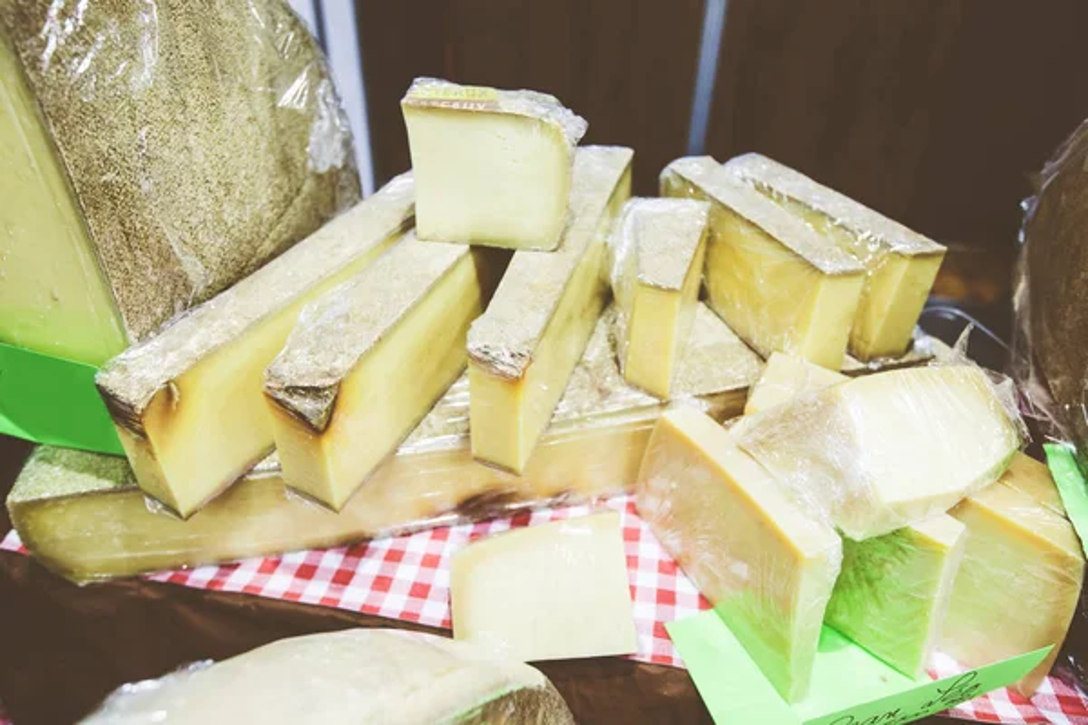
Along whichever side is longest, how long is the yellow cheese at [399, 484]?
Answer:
~0.448 meters
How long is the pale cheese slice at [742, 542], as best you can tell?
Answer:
~0.170 meters
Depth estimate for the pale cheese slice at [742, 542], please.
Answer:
~0.525 meters
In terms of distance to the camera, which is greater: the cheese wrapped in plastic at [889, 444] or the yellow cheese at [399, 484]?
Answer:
the yellow cheese
